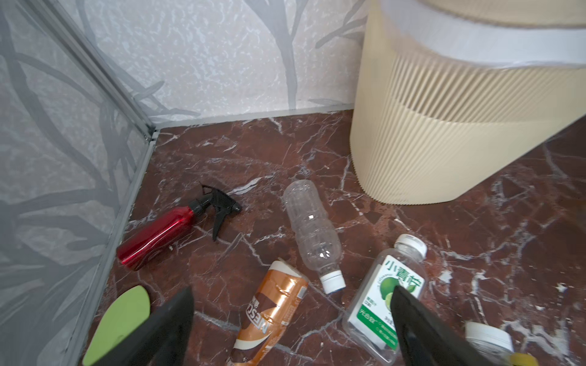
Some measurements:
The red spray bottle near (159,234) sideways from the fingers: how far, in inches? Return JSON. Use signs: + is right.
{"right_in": -8.4}

